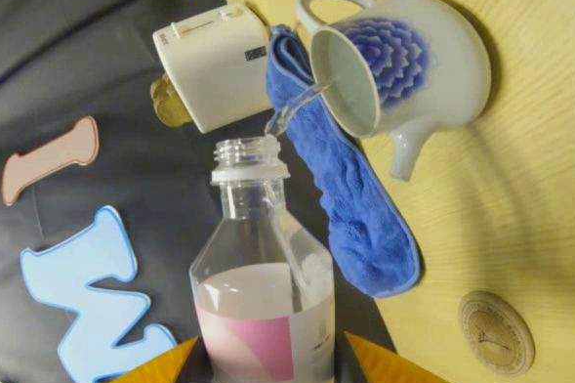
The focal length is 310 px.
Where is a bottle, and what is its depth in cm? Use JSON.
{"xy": [265, 299], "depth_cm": 10.1}
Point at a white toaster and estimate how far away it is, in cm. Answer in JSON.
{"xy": [216, 64], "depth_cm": 42.3}
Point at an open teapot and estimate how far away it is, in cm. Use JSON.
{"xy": [406, 69], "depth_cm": 11.1}
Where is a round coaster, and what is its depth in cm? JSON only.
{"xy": [496, 332], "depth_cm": 18.9}
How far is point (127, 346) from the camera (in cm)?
51.4
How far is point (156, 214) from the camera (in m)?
0.57
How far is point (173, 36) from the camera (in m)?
0.40
